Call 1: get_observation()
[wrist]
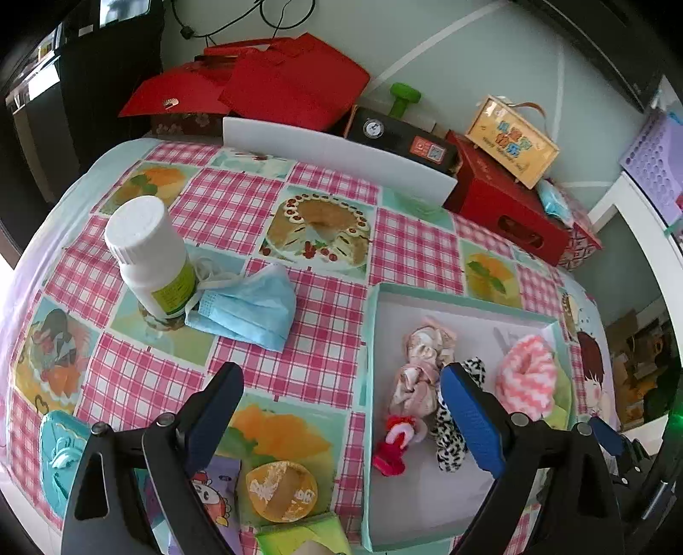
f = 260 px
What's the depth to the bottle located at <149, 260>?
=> 13.8cm.
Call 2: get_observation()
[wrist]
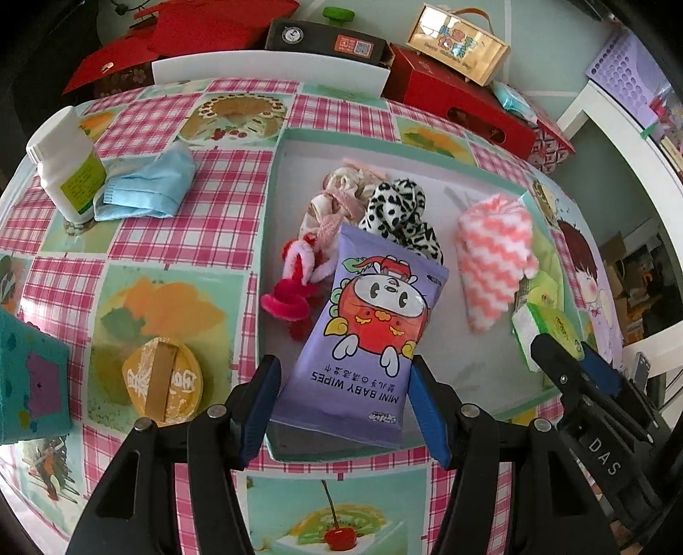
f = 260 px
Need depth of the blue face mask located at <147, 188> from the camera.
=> 14.4cm.
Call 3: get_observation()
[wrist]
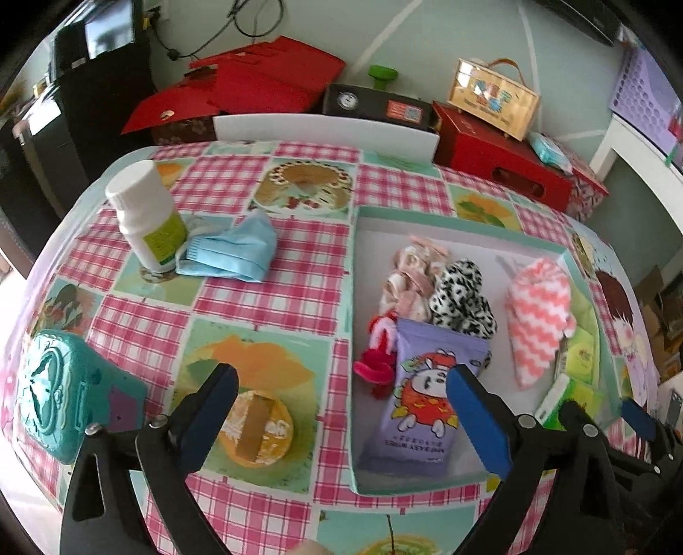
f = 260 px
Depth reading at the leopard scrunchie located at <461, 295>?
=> 16.2cm.
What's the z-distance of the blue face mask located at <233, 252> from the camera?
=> 20.5cm.
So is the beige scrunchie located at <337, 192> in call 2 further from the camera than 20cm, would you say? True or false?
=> False.
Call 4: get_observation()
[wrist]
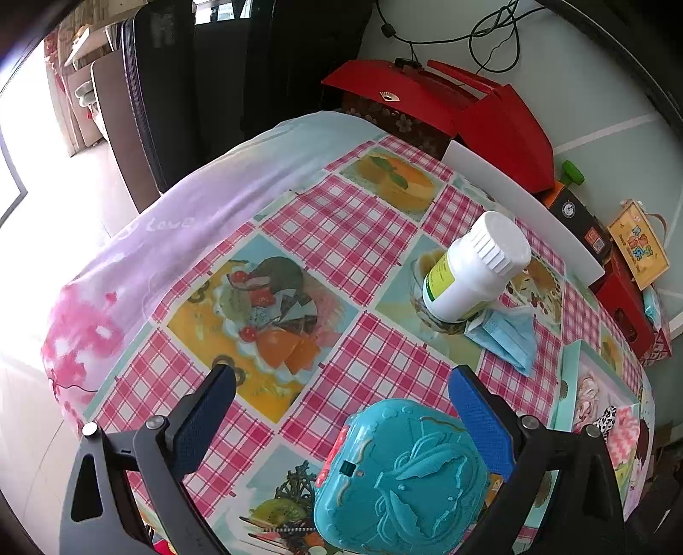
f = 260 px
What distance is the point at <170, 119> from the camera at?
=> 35.4cm.
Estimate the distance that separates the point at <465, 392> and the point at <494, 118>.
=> 45.0cm.
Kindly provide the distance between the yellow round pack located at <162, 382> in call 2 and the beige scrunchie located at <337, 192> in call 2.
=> 15.6cm.
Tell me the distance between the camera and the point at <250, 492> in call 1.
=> 13.8cm.
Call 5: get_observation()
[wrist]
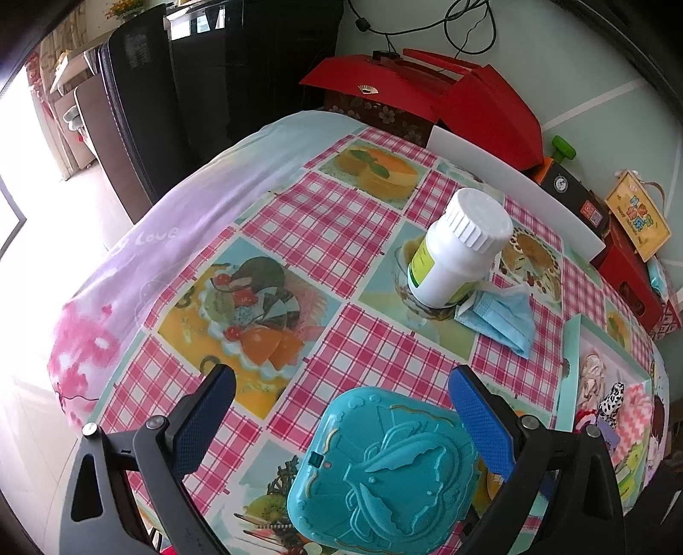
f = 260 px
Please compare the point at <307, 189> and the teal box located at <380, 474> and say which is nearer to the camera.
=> The teal box located at <380, 474>.
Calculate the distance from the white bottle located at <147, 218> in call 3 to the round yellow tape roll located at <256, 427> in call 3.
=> 18.0cm.
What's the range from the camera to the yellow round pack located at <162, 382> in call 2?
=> 11.1cm.
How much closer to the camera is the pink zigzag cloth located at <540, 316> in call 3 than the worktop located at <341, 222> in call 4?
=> 8.2cm.
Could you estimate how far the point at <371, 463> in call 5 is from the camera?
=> 9.1cm.
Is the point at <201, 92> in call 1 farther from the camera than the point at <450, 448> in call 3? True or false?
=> True.
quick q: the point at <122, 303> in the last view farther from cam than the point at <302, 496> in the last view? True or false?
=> True.
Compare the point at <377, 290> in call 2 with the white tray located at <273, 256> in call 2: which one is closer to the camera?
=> The point at <377, 290> in call 2.
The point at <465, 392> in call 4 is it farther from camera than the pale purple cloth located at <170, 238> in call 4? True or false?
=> False.
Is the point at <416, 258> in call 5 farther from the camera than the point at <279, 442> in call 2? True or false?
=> True.
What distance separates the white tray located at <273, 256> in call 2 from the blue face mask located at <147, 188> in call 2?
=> 11.5cm.
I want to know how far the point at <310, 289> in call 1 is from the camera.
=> 25.2cm.
